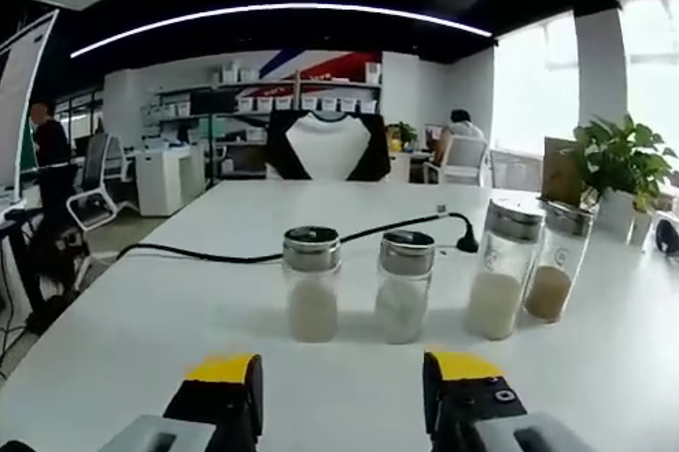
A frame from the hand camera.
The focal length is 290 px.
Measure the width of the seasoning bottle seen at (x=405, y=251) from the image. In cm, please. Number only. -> 3.9
